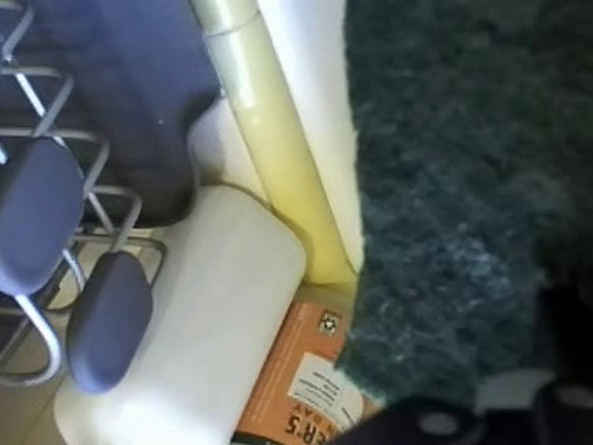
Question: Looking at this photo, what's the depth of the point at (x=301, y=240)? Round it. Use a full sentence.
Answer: The point at (x=301, y=240) is at a depth of 0.50 m.

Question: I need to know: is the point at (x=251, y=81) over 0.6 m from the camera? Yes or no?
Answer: no

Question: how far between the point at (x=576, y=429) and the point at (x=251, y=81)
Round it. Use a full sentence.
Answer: The point at (x=576, y=429) and the point at (x=251, y=81) sit about 0.34 m from each other.

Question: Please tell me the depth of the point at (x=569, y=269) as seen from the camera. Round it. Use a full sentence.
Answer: The point at (x=569, y=269) sits 0.15 m from the camera.

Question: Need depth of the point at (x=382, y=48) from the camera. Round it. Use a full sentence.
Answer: From the lens, the point at (x=382, y=48) is about 0.16 m away.

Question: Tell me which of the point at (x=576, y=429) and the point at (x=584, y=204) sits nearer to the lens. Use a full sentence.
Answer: Of the point at (x=576, y=429) and the point at (x=584, y=204), the shallower in depth is the point at (x=576, y=429).

